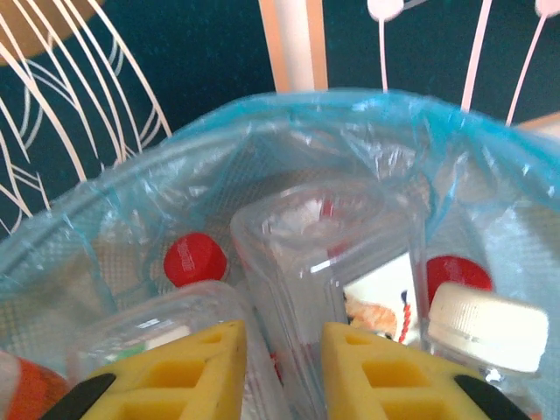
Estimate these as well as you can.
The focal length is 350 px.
In camera coordinates, the red cap located at column 195, row 258 has a depth of 6.6 inches.
A gripper closing on the red cap located at column 195, row 258 needs an opening of about 1.2 inches.
The Euclidean distance from the red cap located at column 195, row 258 to the bottle located at column 494, row 334 measures 4.9 inches.
